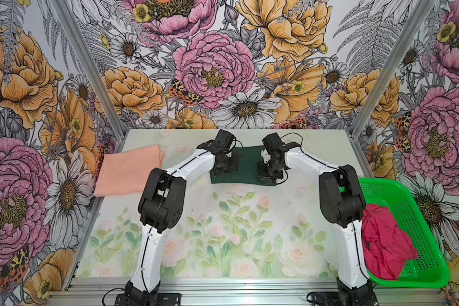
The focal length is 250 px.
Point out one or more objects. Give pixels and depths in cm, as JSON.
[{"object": "green plastic laundry basket", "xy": [430, 269], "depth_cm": 78.4}]
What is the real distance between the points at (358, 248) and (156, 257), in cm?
51.0
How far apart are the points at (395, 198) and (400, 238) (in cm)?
14.5
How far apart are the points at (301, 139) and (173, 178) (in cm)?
44.5
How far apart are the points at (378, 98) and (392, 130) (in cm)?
17.2
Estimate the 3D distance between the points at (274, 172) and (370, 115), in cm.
60.9
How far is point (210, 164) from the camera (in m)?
0.738
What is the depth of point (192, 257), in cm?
85.4
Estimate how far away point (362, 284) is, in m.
0.654
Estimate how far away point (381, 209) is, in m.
0.938
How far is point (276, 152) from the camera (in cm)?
79.7
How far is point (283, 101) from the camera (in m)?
1.144
